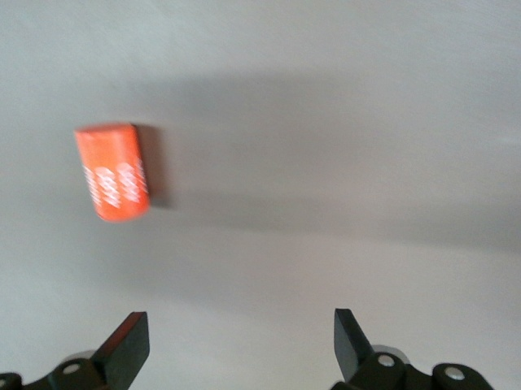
Q1. How far away from the fingertips is the orange numbered cylinder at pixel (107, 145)?
a) 126.9 centimeters
b) 35.3 centimeters
c) 18.6 centimeters
d) 66.9 centimeters
A1. c

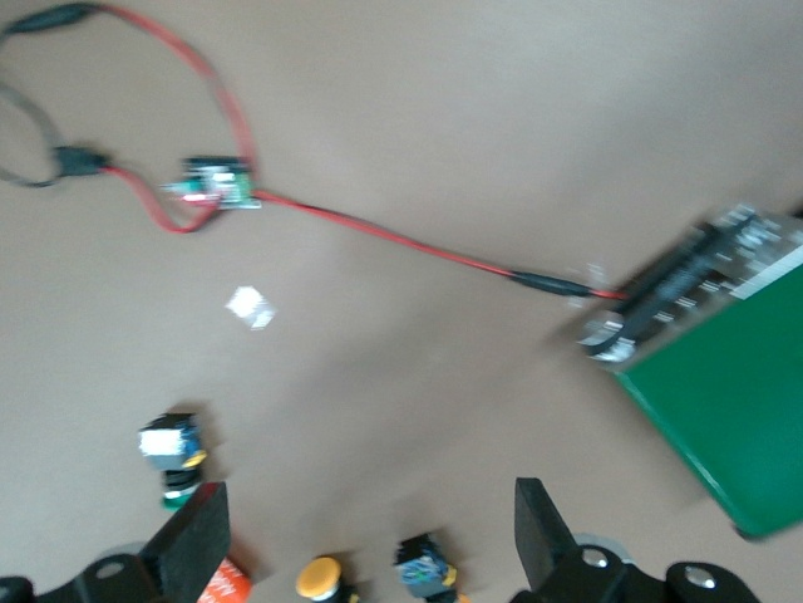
Q2. How far away from the fingertips is the yellow-capped button at pixel (319, 578)?
a) 14.3 centimeters
b) 33.1 centimeters
c) 21.8 centimeters
A2. b

